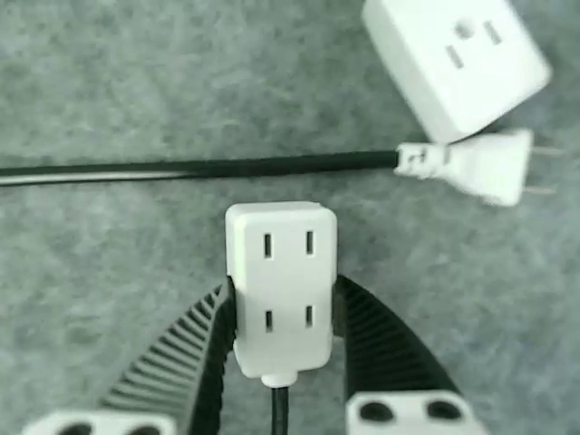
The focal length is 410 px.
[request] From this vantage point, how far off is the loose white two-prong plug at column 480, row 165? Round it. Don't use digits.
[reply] thirteen centimetres
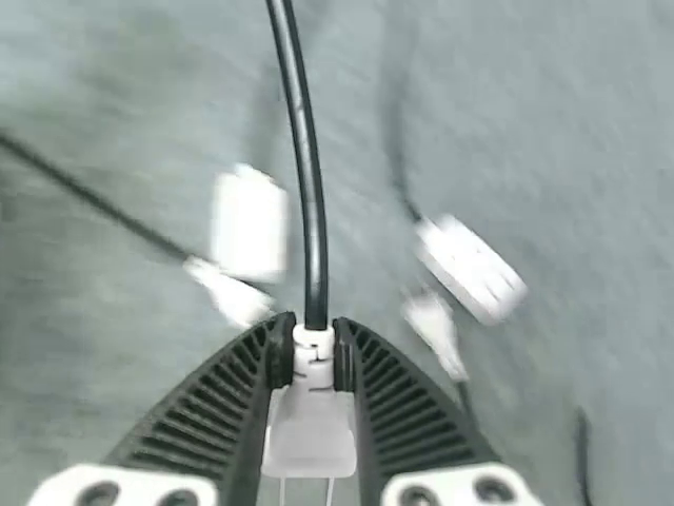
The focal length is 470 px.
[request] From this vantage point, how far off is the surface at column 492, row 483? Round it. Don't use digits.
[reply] eight centimetres
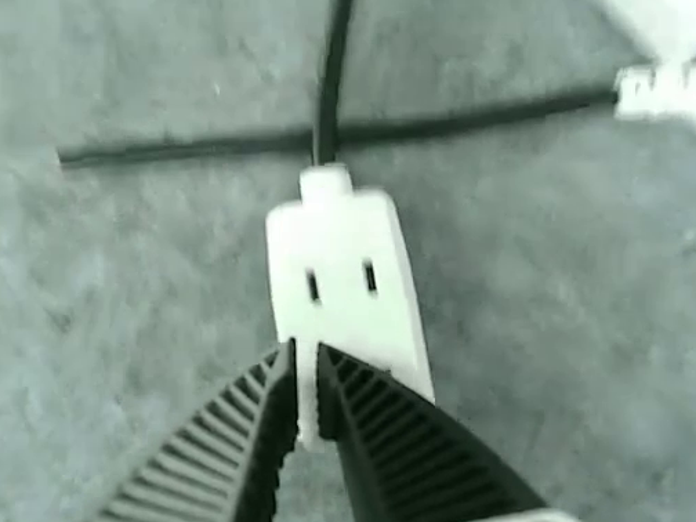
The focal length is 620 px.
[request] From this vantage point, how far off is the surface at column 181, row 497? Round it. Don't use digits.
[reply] eight centimetres
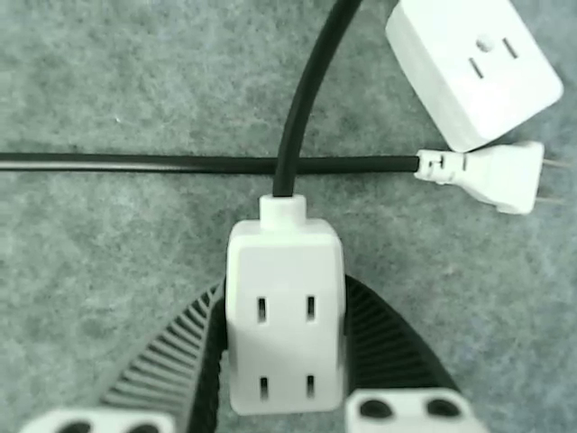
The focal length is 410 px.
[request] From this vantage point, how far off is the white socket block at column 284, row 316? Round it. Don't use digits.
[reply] ten centimetres
